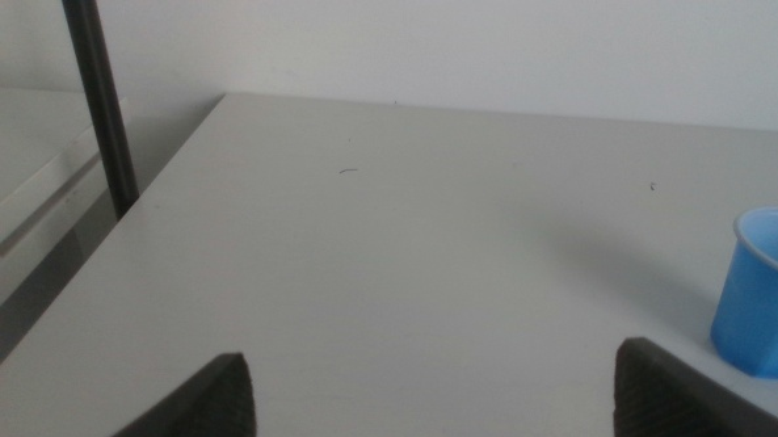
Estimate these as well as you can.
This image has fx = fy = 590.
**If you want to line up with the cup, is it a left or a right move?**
Right

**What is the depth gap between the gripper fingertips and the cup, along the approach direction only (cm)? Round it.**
Roughly 17cm

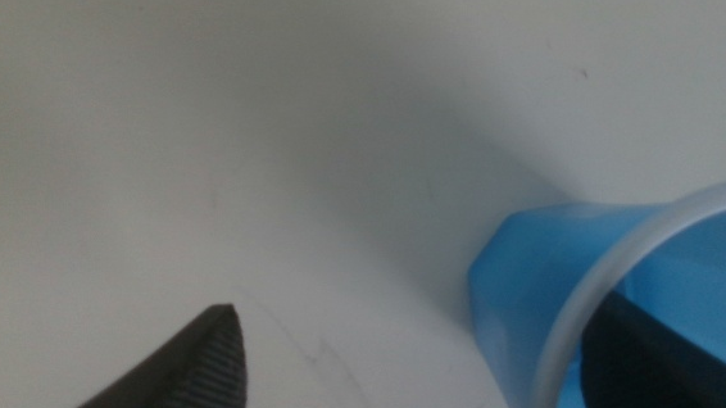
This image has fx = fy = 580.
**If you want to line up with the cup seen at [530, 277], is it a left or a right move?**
Right

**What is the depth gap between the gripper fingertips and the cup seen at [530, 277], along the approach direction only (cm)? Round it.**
Roughly 3cm

